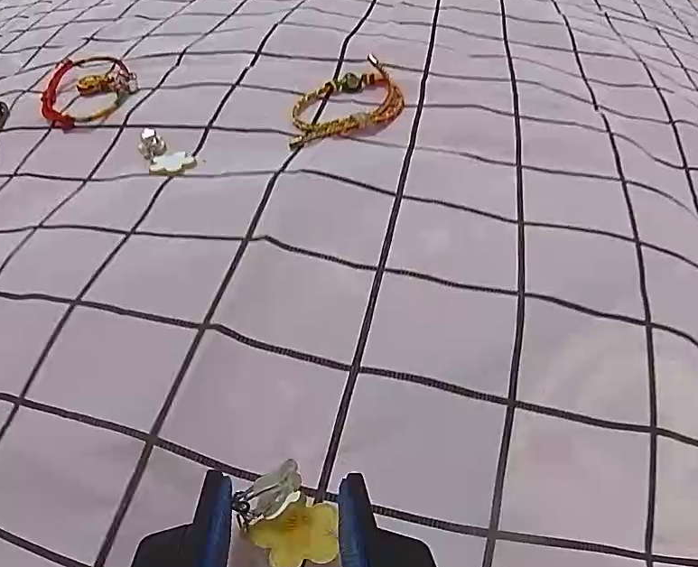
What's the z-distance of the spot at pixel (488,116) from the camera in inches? Somewhere near 9.9 inches.
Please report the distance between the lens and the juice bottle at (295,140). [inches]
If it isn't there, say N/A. N/A
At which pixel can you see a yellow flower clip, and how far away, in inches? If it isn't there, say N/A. (294,533), 4.6 inches
